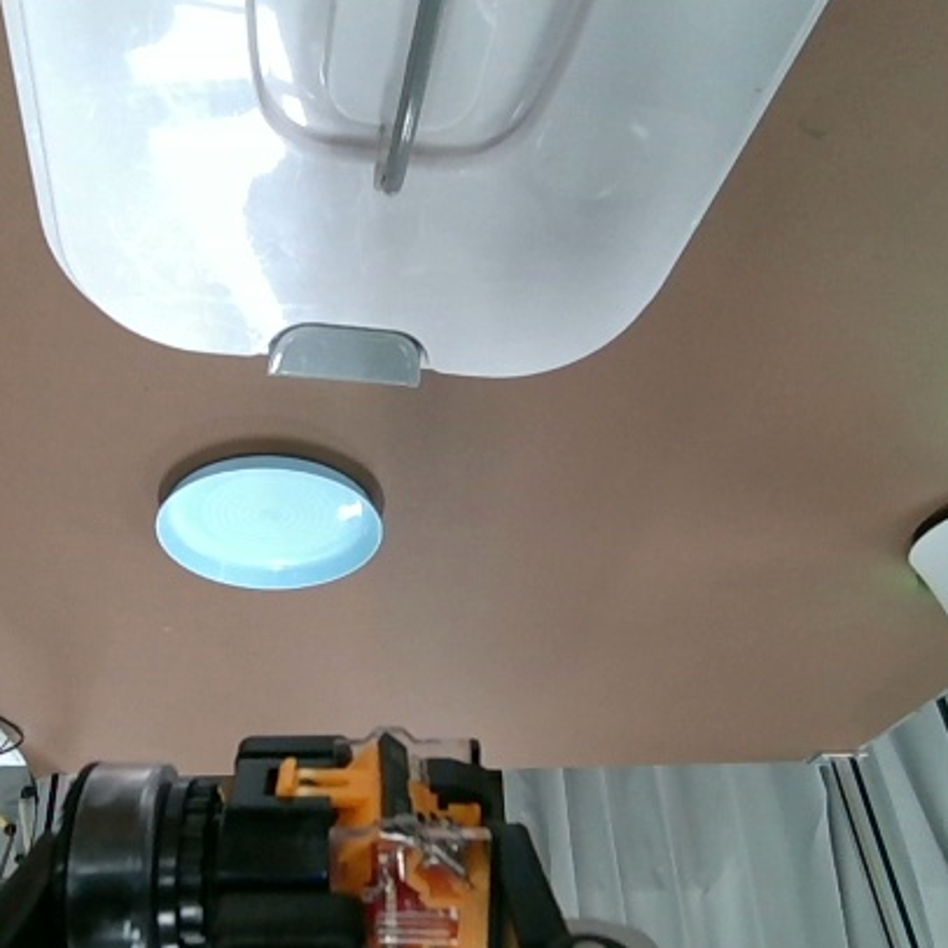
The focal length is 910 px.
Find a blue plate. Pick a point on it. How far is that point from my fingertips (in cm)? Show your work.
Where the fingertips would meet: pixel (282, 860), depth: about 16.4 cm
Blue plate: pixel (260, 521), depth: about 73.6 cm
Ahead = object depth - fingertip depth = 73.6 - 16.4 = 57.2 cm
Right of the fingertips: about -5.5 cm
Down from the fingertips: about -6.7 cm
Straight-line distance = sqrt(ahead^2 + right^2 + down^2) = sqrt(57.2^2 + (-5.5)^2 + (-6.7)^2) = 57.9 cm
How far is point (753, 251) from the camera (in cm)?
51.9
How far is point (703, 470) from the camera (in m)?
0.700
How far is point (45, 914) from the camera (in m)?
0.134
